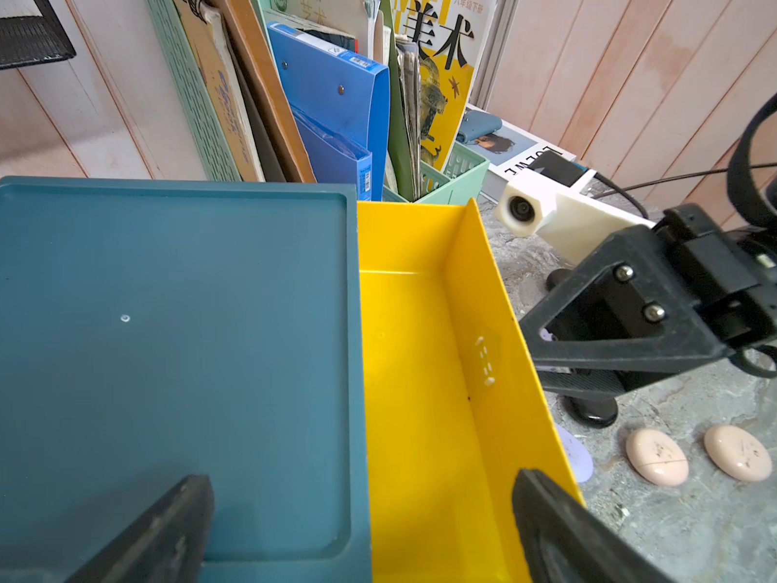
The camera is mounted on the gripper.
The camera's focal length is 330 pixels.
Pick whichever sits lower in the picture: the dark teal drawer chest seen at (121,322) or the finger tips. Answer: The finger tips are lower in the picture.
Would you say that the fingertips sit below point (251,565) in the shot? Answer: No.
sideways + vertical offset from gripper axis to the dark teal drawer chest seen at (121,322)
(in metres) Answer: Jog 0.103 meters to the left and 0.016 meters up.
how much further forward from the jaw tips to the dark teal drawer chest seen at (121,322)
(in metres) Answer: 0.058 meters along the approach axis.
